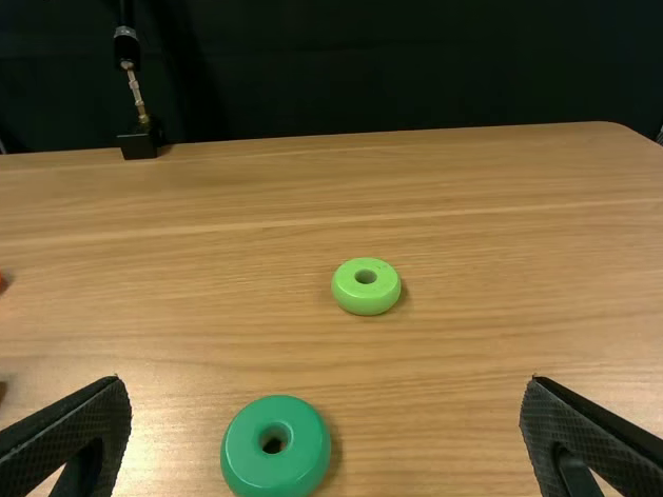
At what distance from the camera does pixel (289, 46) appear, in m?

0.645 m

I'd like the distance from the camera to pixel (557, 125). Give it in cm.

61.1 cm

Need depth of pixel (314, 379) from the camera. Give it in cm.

26.5 cm

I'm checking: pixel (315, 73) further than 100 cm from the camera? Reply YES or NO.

NO

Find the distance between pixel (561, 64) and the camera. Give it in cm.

67.2 cm

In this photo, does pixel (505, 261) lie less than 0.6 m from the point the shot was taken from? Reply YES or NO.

YES

